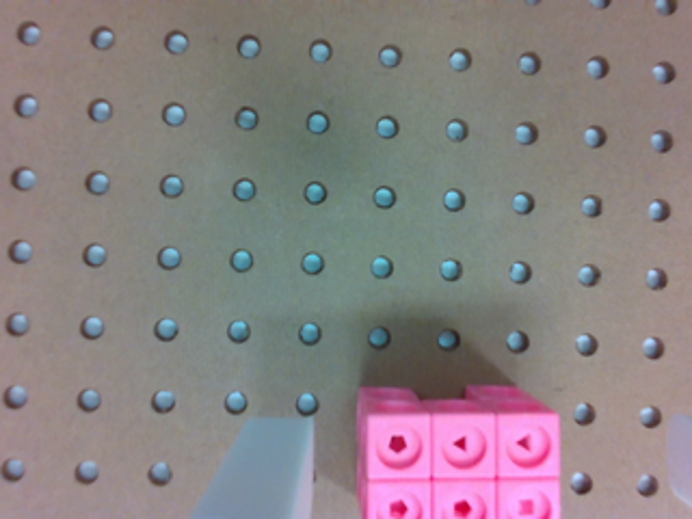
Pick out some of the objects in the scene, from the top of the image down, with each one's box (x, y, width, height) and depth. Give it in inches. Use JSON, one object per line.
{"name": "pink plastic block", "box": [465, 385, 69, 15], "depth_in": 9.1}
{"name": "pink plastic block", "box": [424, 400, 73, 80], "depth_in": 8.0}
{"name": "pink plastic block", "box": [359, 400, 71, 80], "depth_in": 8.0}
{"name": "pink plastic block", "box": [493, 400, 67, 78], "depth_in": 8.0}
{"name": "pink plastic block", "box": [497, 478, 65, 41], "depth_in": 8.0}
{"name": "pink plastic block", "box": [432, 480, 63, 39], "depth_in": 7.9}

